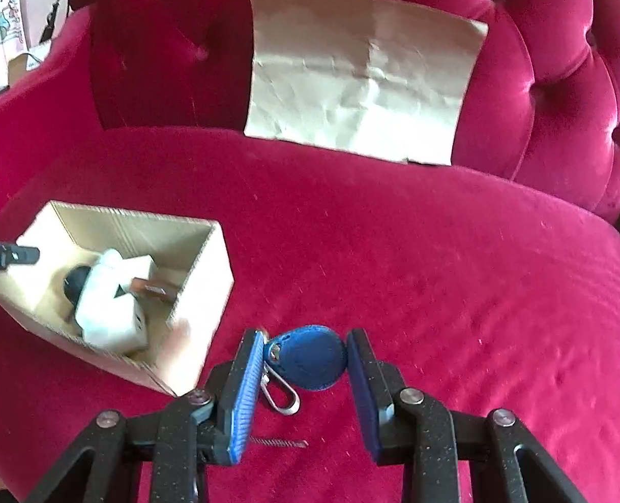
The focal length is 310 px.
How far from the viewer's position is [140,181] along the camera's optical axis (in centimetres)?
37.5

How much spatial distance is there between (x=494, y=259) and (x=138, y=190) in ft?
1.427

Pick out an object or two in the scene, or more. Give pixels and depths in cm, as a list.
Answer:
- metal clip (279,394): 21.0 cm
- box (204,279): 20.9 cm
- blue key fob (312,356): 10.9 cm

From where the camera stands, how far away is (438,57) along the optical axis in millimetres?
329

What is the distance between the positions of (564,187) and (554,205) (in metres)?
0.061

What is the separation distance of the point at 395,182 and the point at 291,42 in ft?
0.801

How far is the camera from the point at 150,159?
41.4cm

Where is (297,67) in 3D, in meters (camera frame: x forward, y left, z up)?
(0.395, 0.018, 0.265)

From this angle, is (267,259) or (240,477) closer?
(240,477)

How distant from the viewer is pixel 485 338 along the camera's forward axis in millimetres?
238

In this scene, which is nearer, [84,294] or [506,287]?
[84,294]

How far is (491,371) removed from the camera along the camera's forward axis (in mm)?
219

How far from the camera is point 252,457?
180mm

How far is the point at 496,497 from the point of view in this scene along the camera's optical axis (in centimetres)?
4.1

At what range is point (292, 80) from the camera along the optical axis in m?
0.407

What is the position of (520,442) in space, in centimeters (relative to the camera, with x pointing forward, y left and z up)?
(5.1, -4.9, -4.4)

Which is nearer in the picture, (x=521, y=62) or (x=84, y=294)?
(x=84, y=294)

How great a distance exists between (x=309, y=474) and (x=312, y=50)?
0.474 meters
